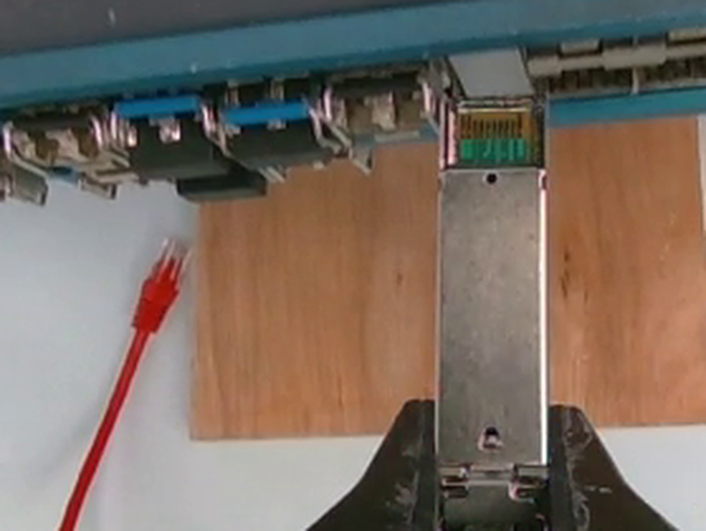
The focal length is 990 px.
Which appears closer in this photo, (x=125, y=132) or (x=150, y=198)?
(x=125, y=132)

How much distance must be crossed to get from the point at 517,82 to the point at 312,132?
31 millimetres

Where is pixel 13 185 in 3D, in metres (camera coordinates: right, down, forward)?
(-0.050, -0.012, 0.158)

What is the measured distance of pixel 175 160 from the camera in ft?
0.446

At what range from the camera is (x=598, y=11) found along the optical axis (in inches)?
4.38

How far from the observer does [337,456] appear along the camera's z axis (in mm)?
420

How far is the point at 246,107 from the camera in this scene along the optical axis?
0.129 metres

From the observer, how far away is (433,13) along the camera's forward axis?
0.383 ft

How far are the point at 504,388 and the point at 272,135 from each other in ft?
0.146

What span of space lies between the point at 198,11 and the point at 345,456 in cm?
31.4

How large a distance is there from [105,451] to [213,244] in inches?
4.01

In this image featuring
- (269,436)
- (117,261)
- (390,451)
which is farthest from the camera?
(117,261)

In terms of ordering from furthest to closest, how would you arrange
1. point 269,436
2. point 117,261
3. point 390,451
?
point 117,261 > point 269,436 > point 390,451

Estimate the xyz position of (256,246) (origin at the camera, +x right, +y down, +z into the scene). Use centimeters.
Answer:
(-3.9, -0.8, 43.3)

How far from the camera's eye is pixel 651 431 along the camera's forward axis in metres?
0.393

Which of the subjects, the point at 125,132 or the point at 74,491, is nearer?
the point at 125,132

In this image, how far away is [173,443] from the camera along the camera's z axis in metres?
0.438

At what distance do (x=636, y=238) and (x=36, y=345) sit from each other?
26.8 centimetres

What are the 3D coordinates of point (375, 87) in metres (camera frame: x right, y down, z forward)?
(0.003, -0.022, 0.125)

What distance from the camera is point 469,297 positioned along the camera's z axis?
121 millimetres

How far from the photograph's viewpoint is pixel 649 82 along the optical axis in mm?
140

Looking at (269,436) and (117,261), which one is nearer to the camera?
(269,436)
